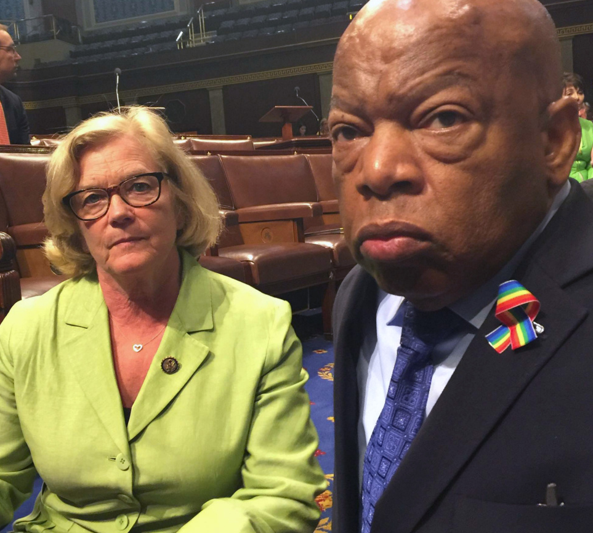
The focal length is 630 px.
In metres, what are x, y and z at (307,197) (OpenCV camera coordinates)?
(0.07, -0.43, 3.92)

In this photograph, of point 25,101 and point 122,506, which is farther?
point 25,101

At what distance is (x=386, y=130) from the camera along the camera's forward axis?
45 cm

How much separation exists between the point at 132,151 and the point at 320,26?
780cm

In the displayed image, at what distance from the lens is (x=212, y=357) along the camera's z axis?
121cm

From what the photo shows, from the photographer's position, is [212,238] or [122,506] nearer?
[122,506]

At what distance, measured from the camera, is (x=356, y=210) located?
1.53ft

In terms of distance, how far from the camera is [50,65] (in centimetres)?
1041

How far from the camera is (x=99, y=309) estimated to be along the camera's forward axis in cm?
127

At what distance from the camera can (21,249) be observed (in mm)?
2381

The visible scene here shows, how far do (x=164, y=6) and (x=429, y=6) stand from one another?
1207cm

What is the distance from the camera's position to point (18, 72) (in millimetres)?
10011

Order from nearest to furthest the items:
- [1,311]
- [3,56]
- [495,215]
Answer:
[495,215] → [1,311] → [3,56]

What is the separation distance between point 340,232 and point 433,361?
10.3 ft

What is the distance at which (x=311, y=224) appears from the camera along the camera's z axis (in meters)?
4.01

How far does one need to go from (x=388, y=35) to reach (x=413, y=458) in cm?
31

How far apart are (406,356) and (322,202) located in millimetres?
3469

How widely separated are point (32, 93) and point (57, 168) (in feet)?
32.6

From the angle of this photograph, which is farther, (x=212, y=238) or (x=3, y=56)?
(x=3, y=56)

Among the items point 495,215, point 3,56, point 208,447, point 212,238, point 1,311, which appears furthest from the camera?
point 3,56

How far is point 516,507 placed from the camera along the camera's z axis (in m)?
0.42

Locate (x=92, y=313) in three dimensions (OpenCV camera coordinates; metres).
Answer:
(-0.41, 0.09, 1.27)

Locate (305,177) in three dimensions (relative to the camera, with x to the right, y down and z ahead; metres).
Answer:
(0.06, -0.56, 3.96)
